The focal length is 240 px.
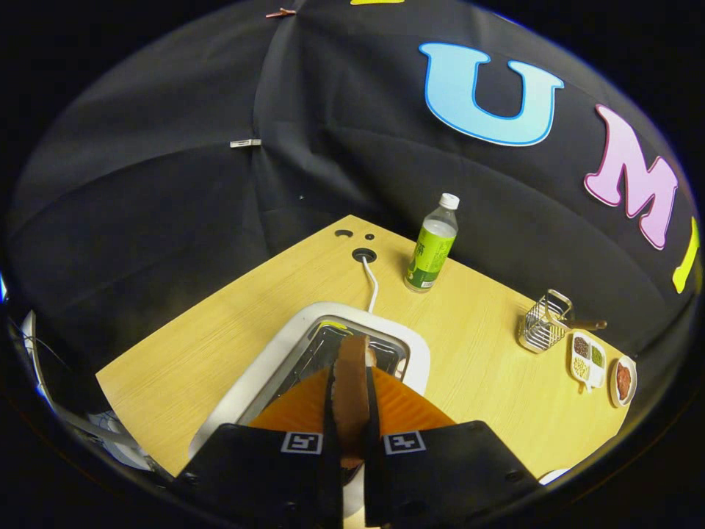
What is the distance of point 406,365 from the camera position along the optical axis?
0.529 ft

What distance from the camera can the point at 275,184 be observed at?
2.452ft

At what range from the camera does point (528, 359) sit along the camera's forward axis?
0.33m

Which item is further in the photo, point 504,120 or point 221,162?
point 221,162

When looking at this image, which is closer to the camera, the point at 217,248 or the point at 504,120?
the point at 504,120

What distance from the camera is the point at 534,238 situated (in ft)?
1.49

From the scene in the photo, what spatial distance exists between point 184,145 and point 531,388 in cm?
99.7

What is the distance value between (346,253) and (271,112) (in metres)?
0.56

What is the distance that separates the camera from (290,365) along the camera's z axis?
157 millimetres

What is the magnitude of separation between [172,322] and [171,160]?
475 mm

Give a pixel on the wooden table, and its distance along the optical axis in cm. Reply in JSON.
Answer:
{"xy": [487, 345], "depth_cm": 36.5}

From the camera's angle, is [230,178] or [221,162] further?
[230,178]

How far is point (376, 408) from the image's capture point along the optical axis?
0.09 meters

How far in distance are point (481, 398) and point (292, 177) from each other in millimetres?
835

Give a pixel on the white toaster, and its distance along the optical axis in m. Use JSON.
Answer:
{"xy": [289, 353], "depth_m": 0.164}

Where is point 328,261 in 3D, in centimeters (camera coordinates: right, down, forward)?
(-5.3, -0.9, 53.1)

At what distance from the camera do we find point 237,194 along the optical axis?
0.69 meters

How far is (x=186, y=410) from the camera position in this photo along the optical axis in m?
0.21

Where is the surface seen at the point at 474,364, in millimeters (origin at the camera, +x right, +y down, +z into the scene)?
(203, 188, 332)
